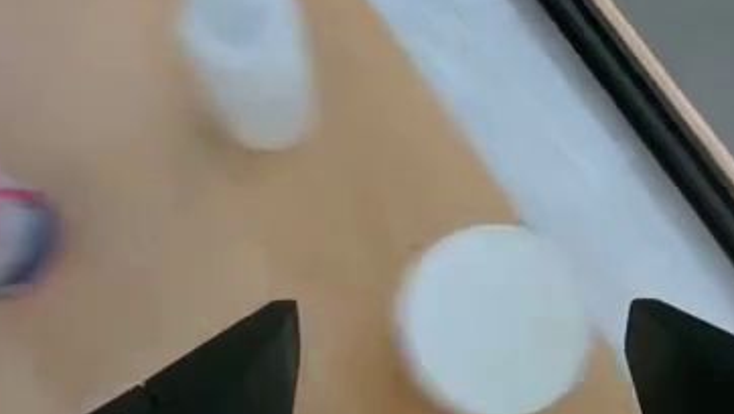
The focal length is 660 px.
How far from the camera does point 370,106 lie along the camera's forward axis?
0.773ft

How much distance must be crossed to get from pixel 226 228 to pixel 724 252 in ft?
0.953

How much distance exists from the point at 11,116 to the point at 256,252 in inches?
3.90

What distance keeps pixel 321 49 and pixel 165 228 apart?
0.083 metres

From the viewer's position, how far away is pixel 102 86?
0.240m

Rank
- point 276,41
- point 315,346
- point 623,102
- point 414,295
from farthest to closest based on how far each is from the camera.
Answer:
point 623,102 > point 315,346 > point 276,41 > point 414,295

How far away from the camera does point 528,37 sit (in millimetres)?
409

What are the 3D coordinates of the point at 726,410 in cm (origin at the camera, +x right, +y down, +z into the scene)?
(4.5, 2.6, 7.9)

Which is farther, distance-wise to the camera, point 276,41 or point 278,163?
point 278,163

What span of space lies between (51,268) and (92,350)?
0.100 feet

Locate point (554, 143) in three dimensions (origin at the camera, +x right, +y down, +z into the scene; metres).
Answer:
(0.112, -0.038, 0.388)

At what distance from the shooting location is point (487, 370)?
0.145 metres

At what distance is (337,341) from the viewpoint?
212mm

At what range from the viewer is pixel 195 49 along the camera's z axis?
0.573 ft

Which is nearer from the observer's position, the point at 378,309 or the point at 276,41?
the point at 276,41

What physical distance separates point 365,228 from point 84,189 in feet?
0.314

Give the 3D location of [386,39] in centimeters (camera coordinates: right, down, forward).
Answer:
(0.8, -6.1, 24.3)

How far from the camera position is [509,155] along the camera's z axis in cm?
38.6

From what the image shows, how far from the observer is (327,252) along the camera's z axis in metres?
0.221

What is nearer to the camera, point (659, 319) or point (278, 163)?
point (659, 319)

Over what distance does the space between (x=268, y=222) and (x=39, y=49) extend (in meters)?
0.105

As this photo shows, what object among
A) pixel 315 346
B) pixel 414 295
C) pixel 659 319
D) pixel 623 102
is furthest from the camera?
pixel 623 102

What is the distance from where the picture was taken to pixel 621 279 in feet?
1.186
